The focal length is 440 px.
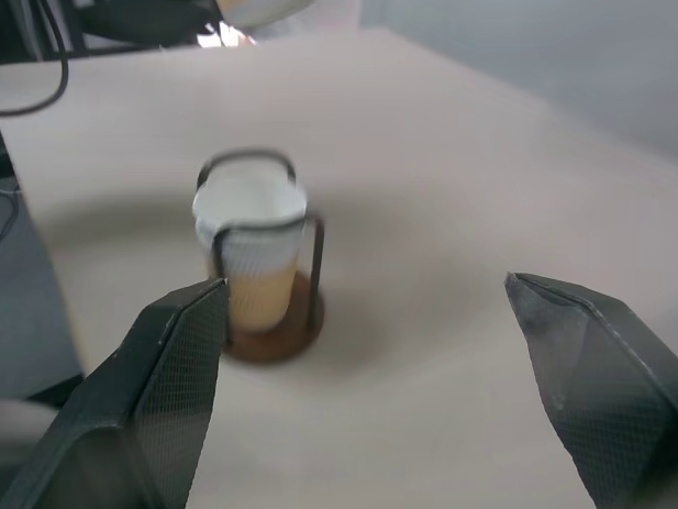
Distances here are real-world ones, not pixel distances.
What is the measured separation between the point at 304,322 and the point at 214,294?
0.817 feet

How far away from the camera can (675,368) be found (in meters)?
0.06

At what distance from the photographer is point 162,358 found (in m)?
0.07

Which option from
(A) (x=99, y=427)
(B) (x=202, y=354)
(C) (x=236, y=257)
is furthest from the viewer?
(C) (x=236, y=257)

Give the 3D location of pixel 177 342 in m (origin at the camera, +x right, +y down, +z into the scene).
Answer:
(-0.026, 0.014, 0.070)

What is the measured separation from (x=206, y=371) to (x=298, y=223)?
6.96 inches

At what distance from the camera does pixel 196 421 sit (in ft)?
0.25

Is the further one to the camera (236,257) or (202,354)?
(236,257)

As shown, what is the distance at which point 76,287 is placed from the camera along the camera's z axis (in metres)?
0.35

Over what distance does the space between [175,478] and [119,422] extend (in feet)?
0.06

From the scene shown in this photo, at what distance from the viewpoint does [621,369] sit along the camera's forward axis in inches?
2.64

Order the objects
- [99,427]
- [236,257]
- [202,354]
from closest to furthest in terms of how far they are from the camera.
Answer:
1. [99,427]
2. [202,354]
3. [236,257]

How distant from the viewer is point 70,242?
38.6cm

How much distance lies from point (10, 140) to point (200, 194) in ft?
1.24

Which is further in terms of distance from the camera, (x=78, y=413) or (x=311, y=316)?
(x=311, y=316)

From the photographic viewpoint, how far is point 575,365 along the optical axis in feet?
0.25

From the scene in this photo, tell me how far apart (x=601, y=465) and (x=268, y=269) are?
0.702ft

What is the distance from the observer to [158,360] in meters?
0.07

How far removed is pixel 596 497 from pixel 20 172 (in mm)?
554

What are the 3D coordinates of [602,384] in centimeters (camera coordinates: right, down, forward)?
(4.3, 2.1, 7.0)

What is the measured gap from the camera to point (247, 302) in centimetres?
28.5

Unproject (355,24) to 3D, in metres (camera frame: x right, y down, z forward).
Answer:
(0.038, -0.525, 0.982)

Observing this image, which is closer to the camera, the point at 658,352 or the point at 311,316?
the point at 658,352
